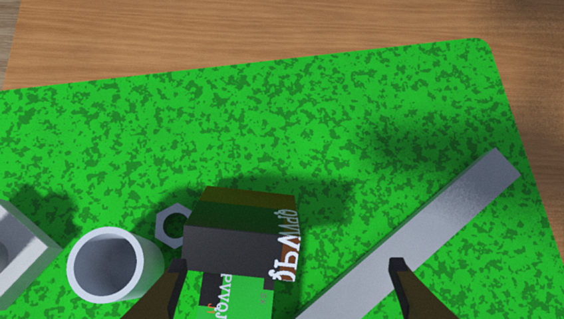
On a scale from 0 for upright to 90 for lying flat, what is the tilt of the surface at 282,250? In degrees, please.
Approximately 61 degrees
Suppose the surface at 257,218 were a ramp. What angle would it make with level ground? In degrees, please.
Approximately 61 degrees
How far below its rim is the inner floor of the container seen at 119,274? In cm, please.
Approximately 6.6 cm
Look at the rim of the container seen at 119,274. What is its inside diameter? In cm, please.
Approximately 4.0 cm
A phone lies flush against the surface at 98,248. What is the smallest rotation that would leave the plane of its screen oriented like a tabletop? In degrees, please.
Approximately 90 degrees
